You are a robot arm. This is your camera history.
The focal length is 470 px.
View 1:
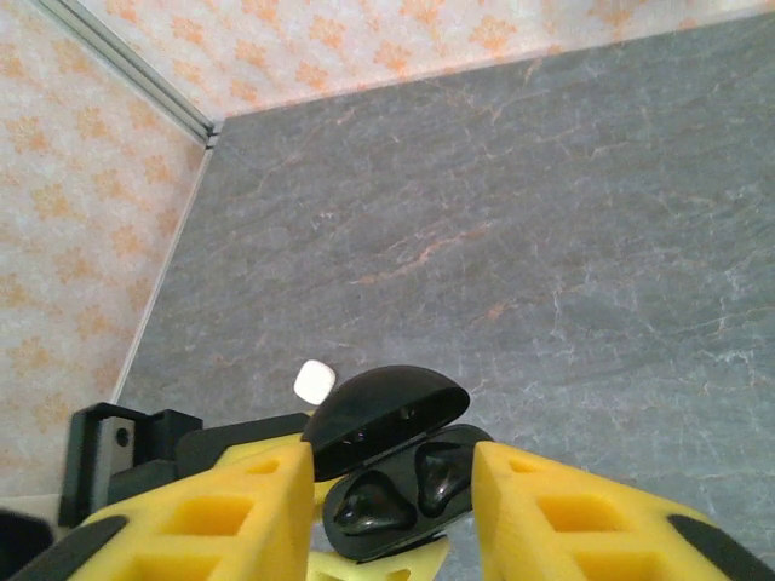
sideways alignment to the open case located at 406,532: 0.3 cm to the right
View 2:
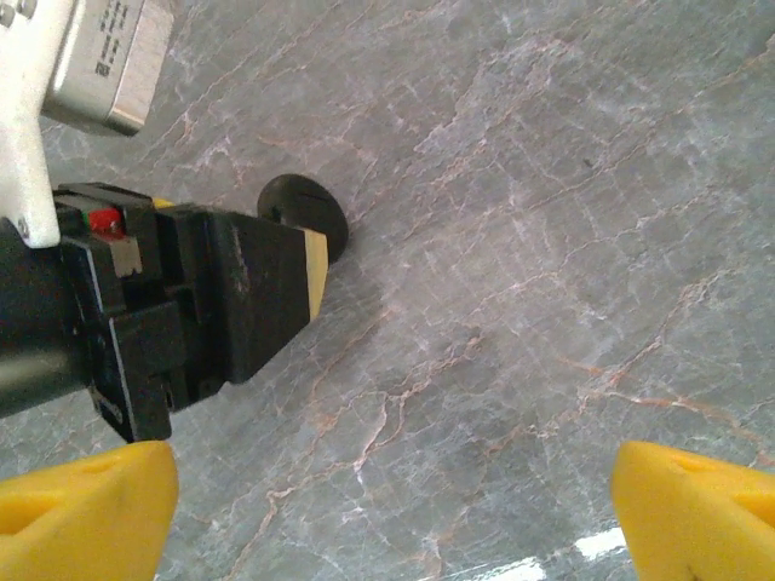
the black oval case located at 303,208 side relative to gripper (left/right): left
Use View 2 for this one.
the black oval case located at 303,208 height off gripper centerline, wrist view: 0.9 cm up
